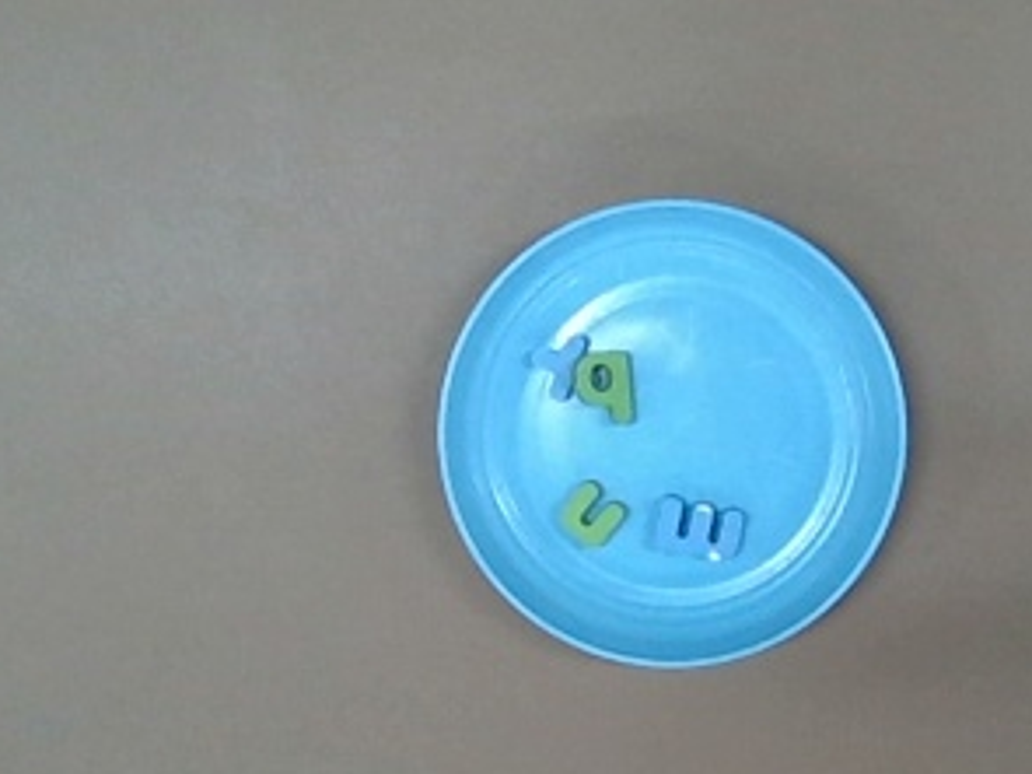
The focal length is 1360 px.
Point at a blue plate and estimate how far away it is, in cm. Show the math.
Position in the image: (673, 429)
Endpoints: (671, 201), (671, 667)
Size in the image = 667 - 201 = 466 px
Actual size: about 20.1 cm
Depth = focal length * actual size / size in the image = 1360 * 20.1 / 466 = 58.7 cm
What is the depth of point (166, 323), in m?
0.602
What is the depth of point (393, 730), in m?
0.627
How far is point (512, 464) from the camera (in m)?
0.602
